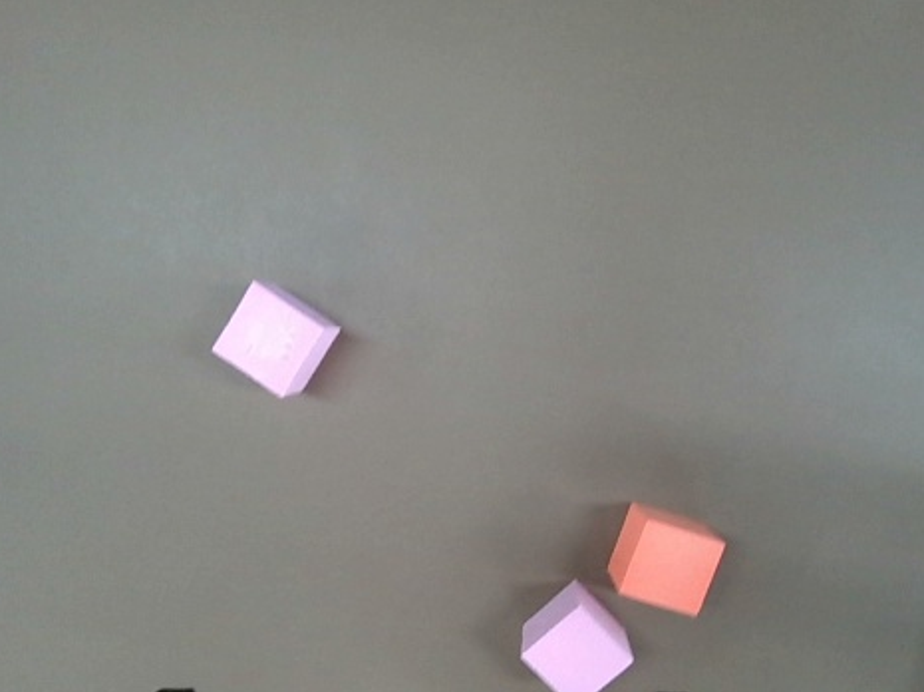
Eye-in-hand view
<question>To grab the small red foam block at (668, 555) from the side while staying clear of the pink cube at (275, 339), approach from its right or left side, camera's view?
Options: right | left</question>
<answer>right</answer>
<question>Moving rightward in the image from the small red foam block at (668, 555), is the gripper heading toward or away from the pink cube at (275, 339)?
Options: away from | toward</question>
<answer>away from</answer>
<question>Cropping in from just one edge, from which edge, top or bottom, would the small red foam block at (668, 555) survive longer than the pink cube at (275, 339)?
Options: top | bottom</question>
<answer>top</answer>
